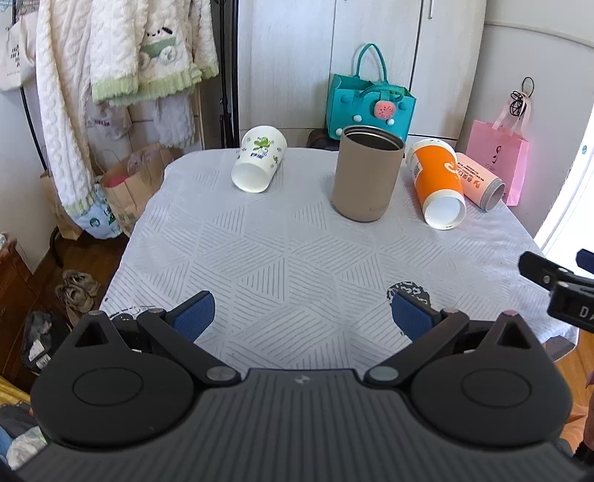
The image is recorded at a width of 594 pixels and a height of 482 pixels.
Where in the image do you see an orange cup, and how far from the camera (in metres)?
[438,185], 0.325 metres

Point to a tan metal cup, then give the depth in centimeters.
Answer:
(368, 174), 29.4 centimeters

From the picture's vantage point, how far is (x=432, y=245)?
0.319 meters

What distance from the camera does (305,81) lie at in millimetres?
925

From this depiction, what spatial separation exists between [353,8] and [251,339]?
3.472 ft

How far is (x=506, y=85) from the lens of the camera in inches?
30.88

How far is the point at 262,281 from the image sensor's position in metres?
0.263

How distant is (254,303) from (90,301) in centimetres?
105.6

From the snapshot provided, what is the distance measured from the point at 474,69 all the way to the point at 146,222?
136.9 centimetres

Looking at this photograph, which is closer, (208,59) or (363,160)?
(363,160)

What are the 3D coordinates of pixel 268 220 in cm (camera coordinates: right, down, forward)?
(-3.7, -1.1, 33.3)

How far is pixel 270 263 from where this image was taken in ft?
0.923

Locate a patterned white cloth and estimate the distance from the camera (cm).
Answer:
(297, 267), 28.0 cm

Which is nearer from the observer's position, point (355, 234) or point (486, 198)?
point (355, 234)

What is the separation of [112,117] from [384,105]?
107.4 cm

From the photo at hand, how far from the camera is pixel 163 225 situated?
311mm

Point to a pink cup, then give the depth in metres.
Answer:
(479, 182), 0.375 metres

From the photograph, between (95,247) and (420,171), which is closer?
(420,171)

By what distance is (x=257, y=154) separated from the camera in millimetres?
350

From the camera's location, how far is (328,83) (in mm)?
939

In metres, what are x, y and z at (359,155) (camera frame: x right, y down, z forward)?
(0.064, -0.079, 0.285)
